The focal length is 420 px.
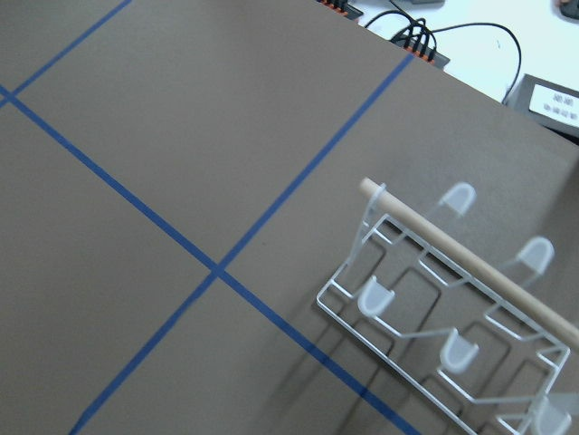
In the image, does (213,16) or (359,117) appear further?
(213,16)

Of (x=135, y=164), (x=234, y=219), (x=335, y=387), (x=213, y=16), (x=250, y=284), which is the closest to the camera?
(x=335, y=387)

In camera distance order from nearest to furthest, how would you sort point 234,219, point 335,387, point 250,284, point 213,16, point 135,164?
point 335,387, point 250,284, point 234,219, point 135,164, point 213,16

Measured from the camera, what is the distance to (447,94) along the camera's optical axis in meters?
0.557

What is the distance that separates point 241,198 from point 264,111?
0.128 m

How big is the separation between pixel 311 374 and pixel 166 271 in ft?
0.642

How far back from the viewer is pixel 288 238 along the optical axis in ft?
1.590

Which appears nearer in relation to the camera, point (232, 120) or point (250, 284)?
point (250, 284)

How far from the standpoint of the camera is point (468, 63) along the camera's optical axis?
70.3 cm

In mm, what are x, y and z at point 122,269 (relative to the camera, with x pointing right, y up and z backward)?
(-191, -61, -475)

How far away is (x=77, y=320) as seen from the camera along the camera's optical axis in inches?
17.88

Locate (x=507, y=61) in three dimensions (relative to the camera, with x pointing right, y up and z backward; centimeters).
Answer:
(36.7, 26.1, -70.4)

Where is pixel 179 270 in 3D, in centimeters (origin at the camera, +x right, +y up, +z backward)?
(-12.5, -6.1, -47.3)

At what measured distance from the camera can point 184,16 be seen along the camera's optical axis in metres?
0.625

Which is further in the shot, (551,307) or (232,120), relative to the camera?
(232,120)

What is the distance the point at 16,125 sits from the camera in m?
0.557

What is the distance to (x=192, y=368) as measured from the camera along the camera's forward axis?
43.2 centimetres

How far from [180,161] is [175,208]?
6.5 cm

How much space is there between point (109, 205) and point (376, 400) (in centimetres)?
37.4

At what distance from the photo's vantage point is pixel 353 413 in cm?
41.2

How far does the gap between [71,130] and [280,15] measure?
338 mm

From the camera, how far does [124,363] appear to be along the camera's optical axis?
435 millimetres
